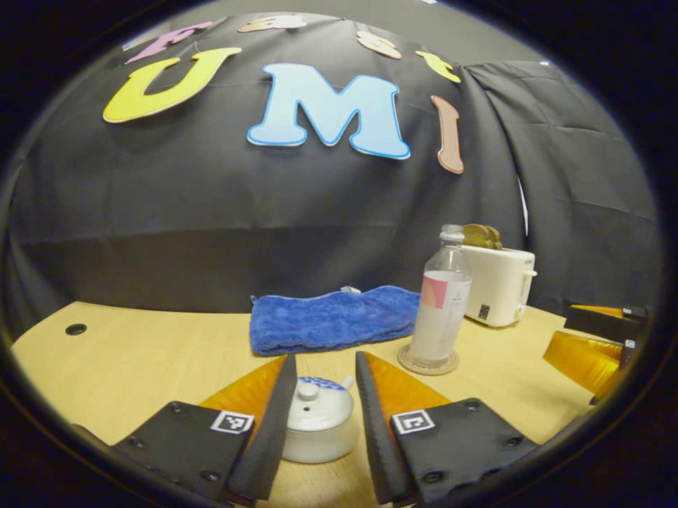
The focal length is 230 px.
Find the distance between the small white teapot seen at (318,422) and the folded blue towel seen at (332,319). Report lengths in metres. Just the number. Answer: 0.274
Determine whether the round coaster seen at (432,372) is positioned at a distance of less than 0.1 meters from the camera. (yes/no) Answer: No
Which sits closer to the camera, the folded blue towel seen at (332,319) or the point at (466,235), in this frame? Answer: folded blue towel seen at (332,319)
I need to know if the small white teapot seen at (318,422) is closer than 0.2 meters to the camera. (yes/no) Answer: Yes
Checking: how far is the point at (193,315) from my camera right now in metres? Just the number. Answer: 0.385
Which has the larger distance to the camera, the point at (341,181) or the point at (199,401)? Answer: point at (341,181)
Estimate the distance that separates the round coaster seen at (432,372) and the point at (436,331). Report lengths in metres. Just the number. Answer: 0.072
